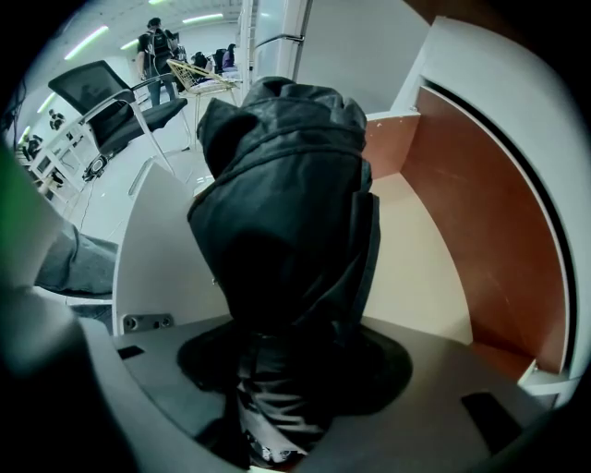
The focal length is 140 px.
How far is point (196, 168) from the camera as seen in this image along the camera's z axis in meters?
0.78

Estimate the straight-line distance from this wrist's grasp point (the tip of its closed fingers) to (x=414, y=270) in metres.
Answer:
0.15

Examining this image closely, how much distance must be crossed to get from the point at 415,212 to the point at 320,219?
0.549ft

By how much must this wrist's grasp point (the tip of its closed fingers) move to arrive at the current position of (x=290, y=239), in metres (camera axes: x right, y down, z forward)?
(0.005, -0.053, -0.042)

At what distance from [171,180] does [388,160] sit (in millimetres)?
247

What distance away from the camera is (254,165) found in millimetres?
59

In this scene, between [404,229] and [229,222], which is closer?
[229,222]

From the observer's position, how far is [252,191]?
0.06 meters

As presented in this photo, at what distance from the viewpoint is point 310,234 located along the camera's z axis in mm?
66

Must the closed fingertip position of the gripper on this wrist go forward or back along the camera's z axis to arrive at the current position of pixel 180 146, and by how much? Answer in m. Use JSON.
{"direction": "forward", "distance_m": 0.749}

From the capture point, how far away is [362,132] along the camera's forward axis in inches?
2.70

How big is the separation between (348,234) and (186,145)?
4.782ft

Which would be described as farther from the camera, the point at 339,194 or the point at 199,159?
the point at 199,159

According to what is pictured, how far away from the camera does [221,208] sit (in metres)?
0.06

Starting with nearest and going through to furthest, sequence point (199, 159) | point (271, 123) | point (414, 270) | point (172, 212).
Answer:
point (271, 123) → point (172, 212) → point (414, 270) → point (199, 159)

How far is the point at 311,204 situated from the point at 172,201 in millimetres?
127

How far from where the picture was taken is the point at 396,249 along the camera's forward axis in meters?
0.14

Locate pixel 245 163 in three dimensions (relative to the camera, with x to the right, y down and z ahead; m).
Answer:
(-0.024, -0.037, 0.060)

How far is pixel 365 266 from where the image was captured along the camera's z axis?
0.07m

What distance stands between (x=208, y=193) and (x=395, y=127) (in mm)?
180

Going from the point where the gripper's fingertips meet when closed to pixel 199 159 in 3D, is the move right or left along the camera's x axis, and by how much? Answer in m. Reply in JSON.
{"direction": "left", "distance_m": 0.690}

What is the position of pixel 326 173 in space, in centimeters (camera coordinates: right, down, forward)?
(1.5, -3.2, 6.2)

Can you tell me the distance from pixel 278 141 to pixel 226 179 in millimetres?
30

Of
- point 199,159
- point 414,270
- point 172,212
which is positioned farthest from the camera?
point 199,159

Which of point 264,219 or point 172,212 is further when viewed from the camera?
point 172,212

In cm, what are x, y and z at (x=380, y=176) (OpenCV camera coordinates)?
(12.2, -9.1, 17.0)

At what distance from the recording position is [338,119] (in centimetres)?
6.0
